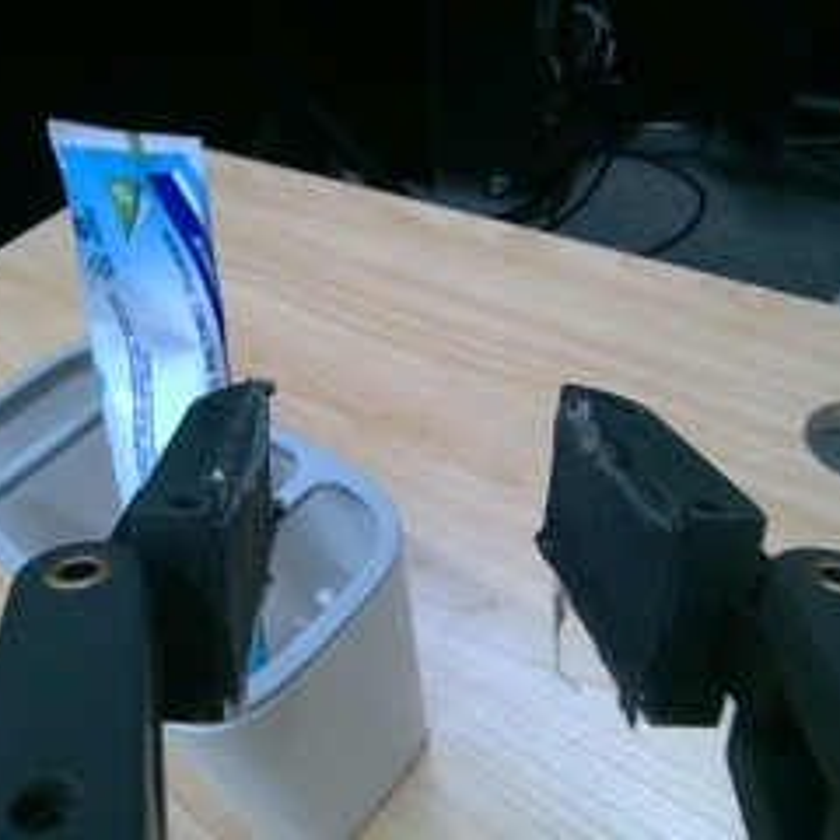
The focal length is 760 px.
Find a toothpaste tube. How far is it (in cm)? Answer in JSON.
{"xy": [131, 173], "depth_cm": 19.8}
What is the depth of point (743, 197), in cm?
158.8
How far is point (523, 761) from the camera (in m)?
0.249
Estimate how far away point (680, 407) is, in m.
0.347
